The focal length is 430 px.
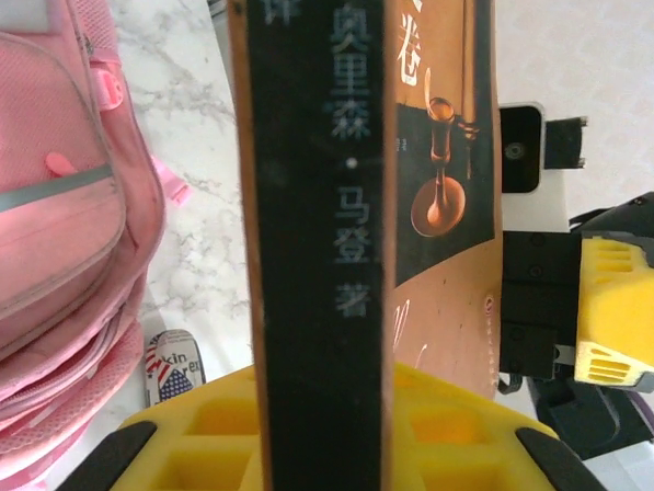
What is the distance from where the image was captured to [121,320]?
0.308 metres

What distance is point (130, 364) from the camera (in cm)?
30.5

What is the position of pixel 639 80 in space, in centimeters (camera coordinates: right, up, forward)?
(41.7, 22.0, 56.2)

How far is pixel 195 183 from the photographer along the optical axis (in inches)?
21.35

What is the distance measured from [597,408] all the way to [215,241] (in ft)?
1.444

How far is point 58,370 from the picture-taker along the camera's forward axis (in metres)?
0.257

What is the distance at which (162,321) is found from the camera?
43.2cm

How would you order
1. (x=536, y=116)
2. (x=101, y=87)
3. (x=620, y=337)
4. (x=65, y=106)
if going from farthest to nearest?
(x=101, y=87) → (x=65, y=106) → (x=536, y=116) → (x=620, y=337)

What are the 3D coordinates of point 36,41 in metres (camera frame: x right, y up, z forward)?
(-0.200, 0.141, 0.295)

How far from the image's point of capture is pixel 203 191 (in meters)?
0.554

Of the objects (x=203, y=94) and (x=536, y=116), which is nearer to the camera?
(x=536, y=116)

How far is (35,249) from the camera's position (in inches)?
9.53

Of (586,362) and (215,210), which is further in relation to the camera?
(215,210)

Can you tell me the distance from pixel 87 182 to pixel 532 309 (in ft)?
0.937

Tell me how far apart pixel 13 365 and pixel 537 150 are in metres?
0.292

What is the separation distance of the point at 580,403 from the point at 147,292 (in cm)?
37.3

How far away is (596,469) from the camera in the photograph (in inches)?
10.85

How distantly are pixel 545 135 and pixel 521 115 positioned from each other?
1.4 cm

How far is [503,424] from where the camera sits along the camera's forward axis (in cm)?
6.4

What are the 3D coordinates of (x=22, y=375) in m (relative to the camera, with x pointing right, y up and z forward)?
(-0.163, -0.069, 0.229)

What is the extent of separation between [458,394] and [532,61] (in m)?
0.654

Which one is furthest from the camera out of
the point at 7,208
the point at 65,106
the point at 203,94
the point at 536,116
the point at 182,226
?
the point at 203,94

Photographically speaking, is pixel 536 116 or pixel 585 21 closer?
pixel 536 116
